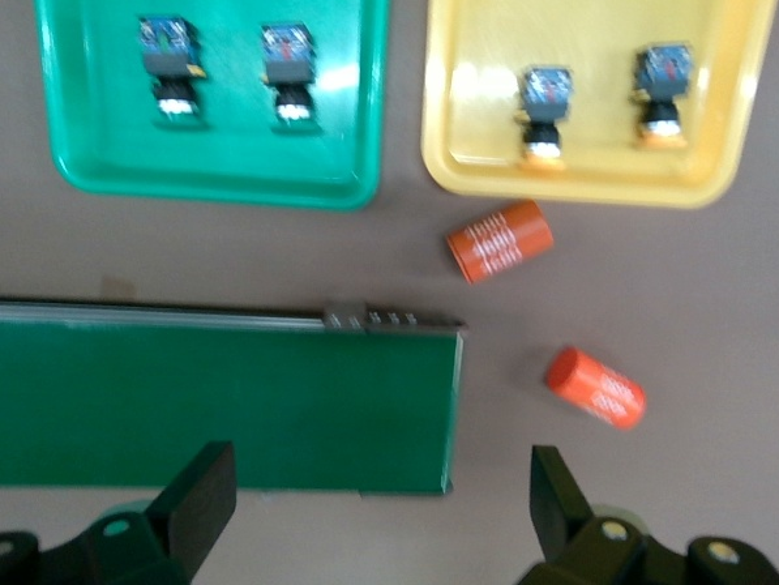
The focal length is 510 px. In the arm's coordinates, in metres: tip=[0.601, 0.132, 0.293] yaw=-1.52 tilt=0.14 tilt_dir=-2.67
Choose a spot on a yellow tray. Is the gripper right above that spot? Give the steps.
Yellow tray: at (505, 16)
Going straight down, the gripper lands at: (386, 260)
Error right in the picture ≈ 0.101 m
Error up in the picture ≈ 0.201 m
Picture right, in the arm's axes = (cos(yaw), sin(yaw)) = (cos(-1.52), sin(-1.52)) = (0.051, -0.999)
Picture up, in the arm's axes = (-sin(yaw), cos(yaw)) = (0.999, 0.051)
Move = error right × picture right + error up × picture up = 0.101 × (0.051, -0.999) + 0.201 × (0.999, 0.051) = (0.206, -0.091) m
Goal = tip + move = (0.601, 0.132) + (0.206, -0.091) = (0.807, 0.041) m
Length of the move = √(0.206² + (-0.091)²) = 0.225 m
Lined up (within 0.02 m)? 0.225 ≥ 0.02, so no
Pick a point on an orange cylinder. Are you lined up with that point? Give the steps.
Orange cylinder: at (512, 235)
Going straight down, the gripper lands at: (386, 260)
Error right in the picture ≈ 0.105 m
Error up in the picture ≈ 0.026 m
Picture right, in the arm's axes = (cos(yaw), sin(yaw)) = (cos(-1.52), sin(-1.52)) = (0.051, -0.999)
Picture up, in the arm's axes = (-sin(yaw), cos(yaw)) = (0.999, 0.051)
Move = error right × picture right + error up × picture up = 0.105 × (0.051, -0.999) + 0.026 × (0.999, 0.051) = (0.031, -0.104) m
Goal = tip + move = (0.601, 0.132) + (0.031, -0.104) = (0.632, 0.028) m
Length of the move = √(0.031² + (-0.104)²) = 0.109 m
Lined up (within 0.02 m)? 0.109 ≥ 0.02, so no
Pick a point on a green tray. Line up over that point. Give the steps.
Green tray: at (114, 146)
Going straight down, the gripper lands at: (386, 260)
Error right in the picture ≈ -0.221 m
Error up in the picture ≈ 0.102 m
Picture right, in the arm's axes = (cos(yaw), sin(yaw)) = (cos(-1.52), sin(-1.52)) = (0.051, -0.999)
Picture up, in the arm's axes = (-sin(yaw), cos(yaw)) = (0.999, 0.051)
Move = error right × picture right + error up × picture up = -0.221 × (0.051, -0.999) + 0.102 × (0.999, 0.051) = (0.091, 0.226) m
Goal = tip + move = (0.601, 0.132) + (0.091, 0.226) = (0.692, 0.358) m
Length of the move = √(0.091² + 0.226²) = 0.244 m
Lined up before the move (within 0.02 m)? 0.244 ≥ 0.02, so no
